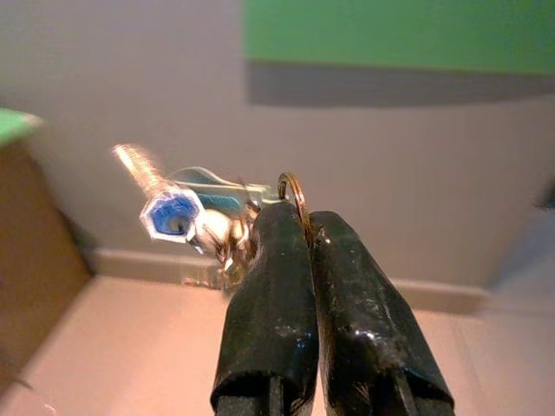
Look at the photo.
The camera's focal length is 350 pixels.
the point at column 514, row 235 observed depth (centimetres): 79.5
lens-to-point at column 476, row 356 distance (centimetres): 83.0
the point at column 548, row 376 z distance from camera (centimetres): 80.5
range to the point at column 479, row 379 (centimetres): 79.6
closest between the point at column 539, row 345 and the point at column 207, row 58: point at column 207, row 58
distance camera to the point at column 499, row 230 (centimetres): 79.1
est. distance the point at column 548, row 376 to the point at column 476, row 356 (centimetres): 15.7
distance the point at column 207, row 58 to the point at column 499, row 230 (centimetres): 72.8
